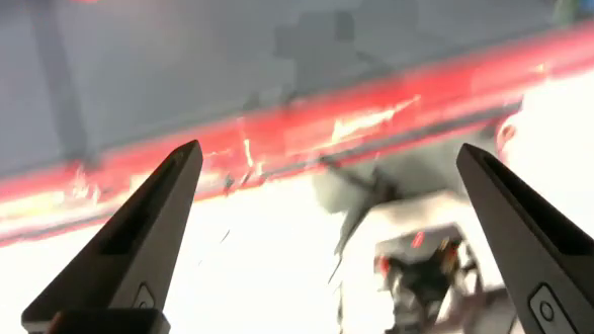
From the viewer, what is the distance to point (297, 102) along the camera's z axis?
26.6 cm

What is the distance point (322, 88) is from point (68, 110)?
0.705 ft

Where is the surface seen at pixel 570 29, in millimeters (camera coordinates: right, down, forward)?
(212, -106, 249)

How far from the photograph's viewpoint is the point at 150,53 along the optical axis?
278 millimetres

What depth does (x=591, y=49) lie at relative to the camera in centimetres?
26.3

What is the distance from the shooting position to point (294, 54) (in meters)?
0.27

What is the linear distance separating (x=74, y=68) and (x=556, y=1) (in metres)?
0.39

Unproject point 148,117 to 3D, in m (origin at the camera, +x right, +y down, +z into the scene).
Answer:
(-0.122, -0.040, 0.277)

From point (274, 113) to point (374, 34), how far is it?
0.332ft

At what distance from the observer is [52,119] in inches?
11.27

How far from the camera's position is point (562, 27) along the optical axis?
250mm

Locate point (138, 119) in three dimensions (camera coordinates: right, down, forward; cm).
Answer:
(-13.1, -3.9, 27.8)

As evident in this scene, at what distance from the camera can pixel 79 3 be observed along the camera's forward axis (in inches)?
11.26

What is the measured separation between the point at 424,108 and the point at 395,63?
0.05 meters

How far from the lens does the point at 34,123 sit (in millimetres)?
288

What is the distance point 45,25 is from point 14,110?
0.08m

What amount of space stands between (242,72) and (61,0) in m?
0.17

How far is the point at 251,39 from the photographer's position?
0.27m
